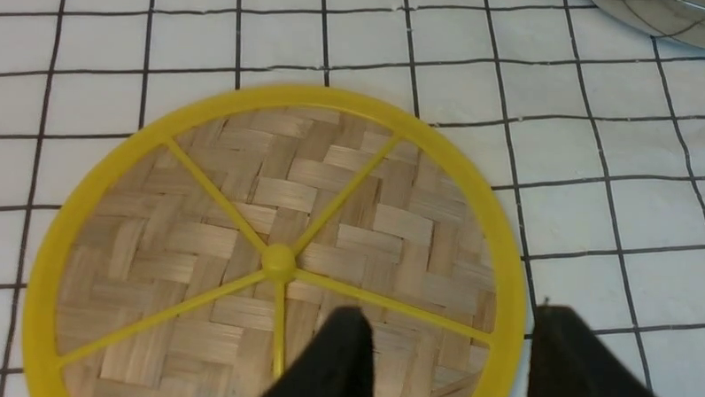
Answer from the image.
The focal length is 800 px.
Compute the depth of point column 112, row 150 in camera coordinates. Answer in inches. 15.8 inches
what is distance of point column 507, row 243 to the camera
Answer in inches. 14.2 inches
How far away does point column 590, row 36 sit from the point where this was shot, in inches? 16.9 inches
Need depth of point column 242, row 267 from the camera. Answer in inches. 13.4 inches
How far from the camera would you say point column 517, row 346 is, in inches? 13.4 inches
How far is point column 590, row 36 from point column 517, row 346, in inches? 7.4 inches
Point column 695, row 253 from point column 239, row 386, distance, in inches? 8.6 inches
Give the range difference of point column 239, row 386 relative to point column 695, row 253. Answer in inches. -1.9 inches
